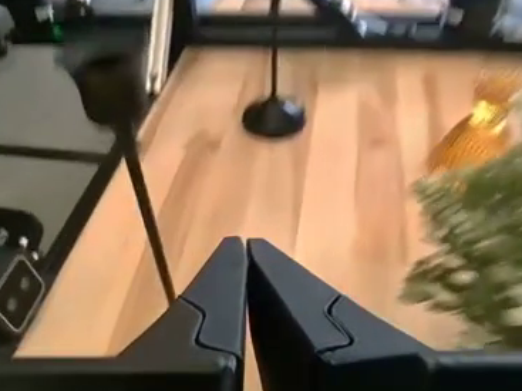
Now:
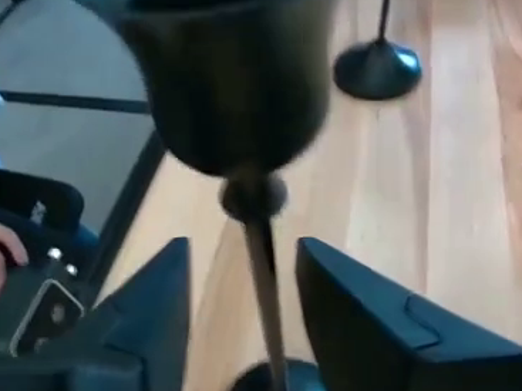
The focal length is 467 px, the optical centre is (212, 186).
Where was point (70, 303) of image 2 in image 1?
[34, 277]
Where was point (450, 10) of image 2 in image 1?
[332, 76]
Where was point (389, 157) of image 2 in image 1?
[276, 179]
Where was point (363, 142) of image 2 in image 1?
[258, 170]
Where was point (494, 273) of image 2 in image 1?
[338, 255]
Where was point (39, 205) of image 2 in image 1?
[2, 231]
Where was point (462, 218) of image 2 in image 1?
[322, 220]
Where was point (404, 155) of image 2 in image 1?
[287, 178]
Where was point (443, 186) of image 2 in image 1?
[311, 199]
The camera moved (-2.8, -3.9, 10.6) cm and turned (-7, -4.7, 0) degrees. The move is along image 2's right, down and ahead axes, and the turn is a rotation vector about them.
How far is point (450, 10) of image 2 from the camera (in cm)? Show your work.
Same point in image 1: (332, 76)
Lens distortion: small
With the camera's turn undone = (332, 76) rotated by (7, 4.7, 0) degrees = (379, 10)
Parallax in x = 379 - 450 = -71 px
Pixels from centre = 379 - 212 = 167 px
Depth = (focal length * move right - pixels from centre * move ahead) / parallax = (467 * (-2.8) - 167 * 10.6) / (-71) = (-1307.6 - 1770.2) / (-71) = -3077.8 / (-71) = 43.3 cm
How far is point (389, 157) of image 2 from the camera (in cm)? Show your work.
Same point in image 1: (276, 179)
Lens distortion: small
With the camera's turn undone = (276, 179) rotated by (7, 4.7, 0) degrees = (316, 121)
Parallax in x = 316 - 389 = -73 px
Pixels from centre = 316 - 212 = 104 px
Depth = (focal length * move right - pixels from centre * move ahead) / parallax = (467 * (-2.8) - 104 * 10.6) / (-73) = (-1307.6 - 1102.4) / (-73) = -2410 / (-73) = 33.0 cm
